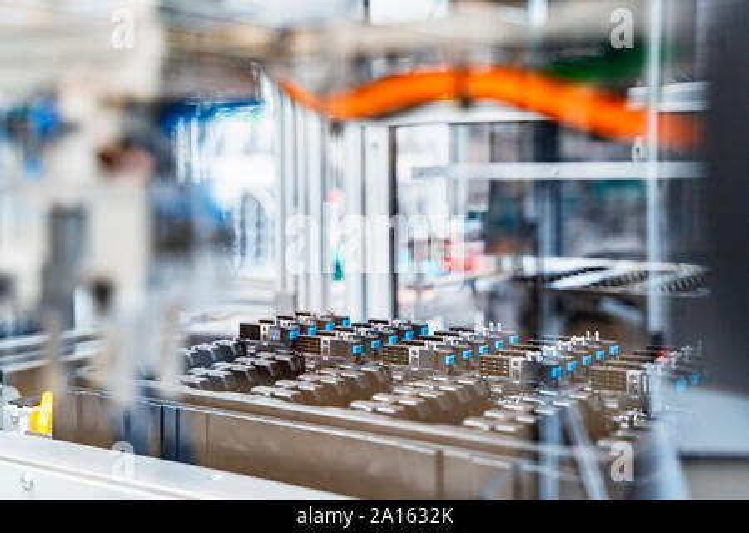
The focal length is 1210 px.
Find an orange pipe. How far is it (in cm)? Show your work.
Pixel: (506, 92)
Edge pixels: (280, 82), (696, 125)
Apparent size = √((696 - 280)² + (125 - 82)²) = 418 px
Actual size ≈ 75.0 cm
Distance from the camera = focal length · actual size / apparent size = 1210 · 75.0 / 418 = 217.1 cm
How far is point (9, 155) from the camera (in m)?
2.15
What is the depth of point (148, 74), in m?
2.15
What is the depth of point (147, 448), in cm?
127.5
